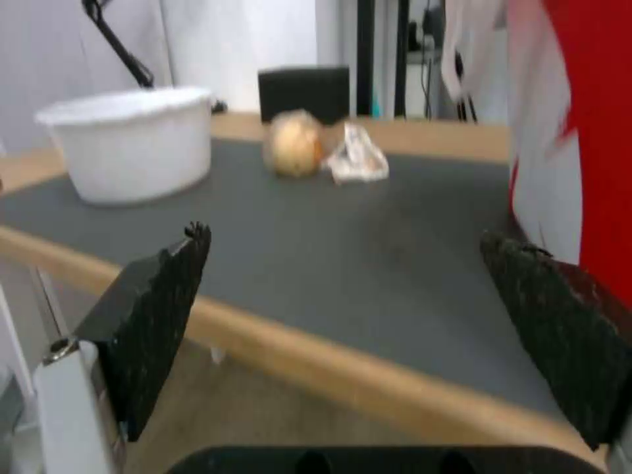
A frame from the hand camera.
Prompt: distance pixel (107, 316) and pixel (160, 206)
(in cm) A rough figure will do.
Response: approx. 38cm

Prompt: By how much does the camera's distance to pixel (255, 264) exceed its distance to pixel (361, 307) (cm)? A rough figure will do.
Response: approx. 5cm

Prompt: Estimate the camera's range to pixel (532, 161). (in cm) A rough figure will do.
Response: approx. 23cm

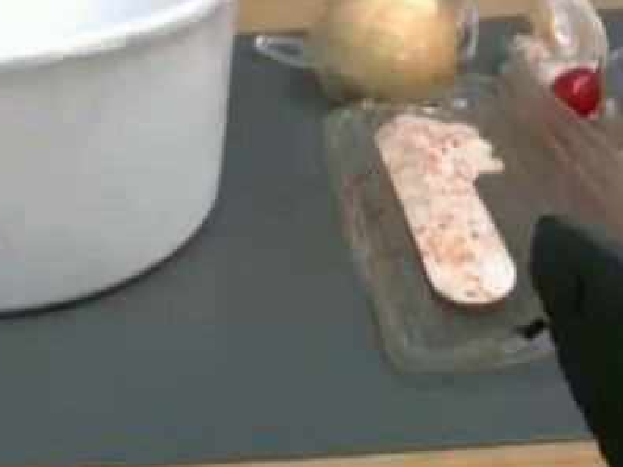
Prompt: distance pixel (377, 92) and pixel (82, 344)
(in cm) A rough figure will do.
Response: approx. 23cm

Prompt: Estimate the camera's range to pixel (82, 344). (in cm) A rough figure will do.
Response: approx. 29cm

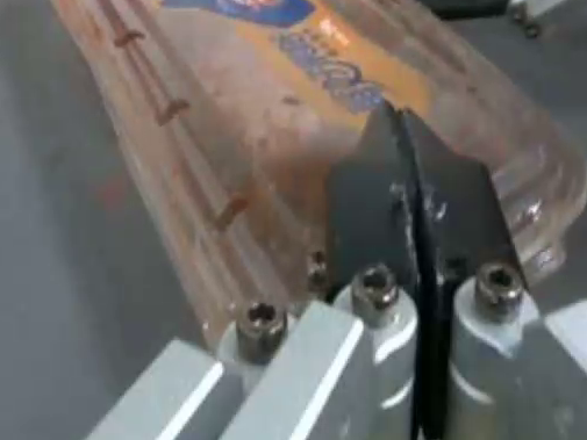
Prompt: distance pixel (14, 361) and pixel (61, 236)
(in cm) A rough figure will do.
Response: approx. 3cm

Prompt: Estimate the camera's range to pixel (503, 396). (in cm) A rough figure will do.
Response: approx. 9cm

